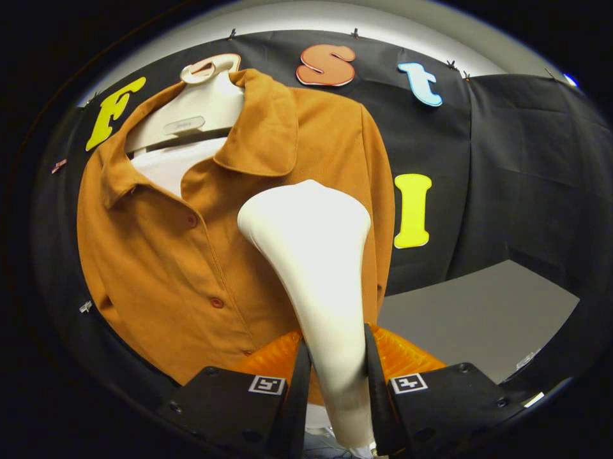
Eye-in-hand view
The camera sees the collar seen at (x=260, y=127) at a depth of 15.9 centimeters.
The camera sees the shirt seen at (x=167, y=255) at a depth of 17.6 centimeters.
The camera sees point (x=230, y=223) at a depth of 18.6 centimeters.
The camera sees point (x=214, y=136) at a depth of 17.7 centimeters.
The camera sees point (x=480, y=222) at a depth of 73.1 centimeters.
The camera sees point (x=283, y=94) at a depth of 17.1 centimeters.
